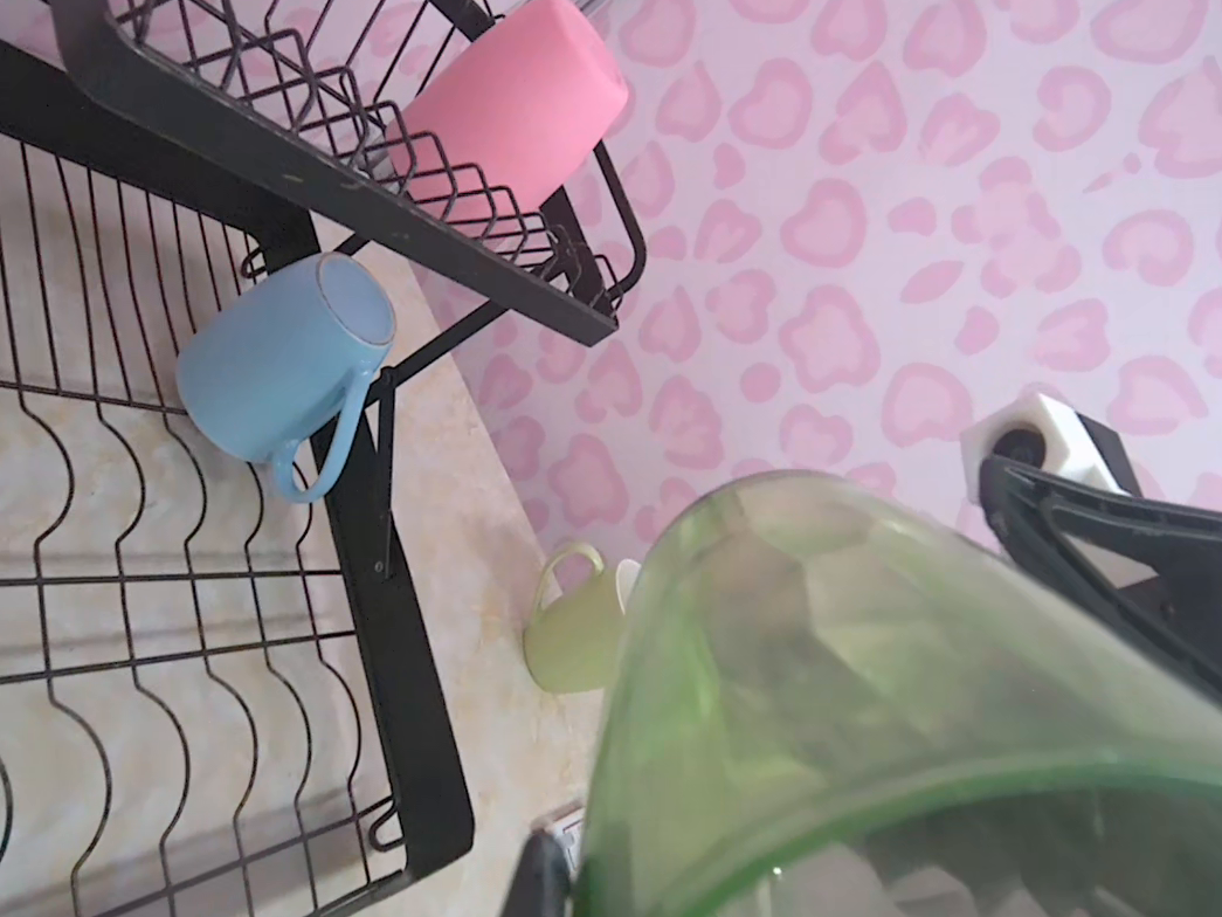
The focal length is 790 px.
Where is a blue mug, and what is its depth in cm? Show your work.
Pixel: (282, 360)
Edges: (229, 455), (368, 271)
Size in the image = sqrt((368 - 229)**2 + (455 - 271)**2) = 231 px
True size ~ 12.4 cm
Depth = focal length * true size / size in the image = 790 * 12.4 / 231 = 42.4 cm
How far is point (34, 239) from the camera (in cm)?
40.9
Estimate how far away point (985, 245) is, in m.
0.642
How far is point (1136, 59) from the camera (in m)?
0.592
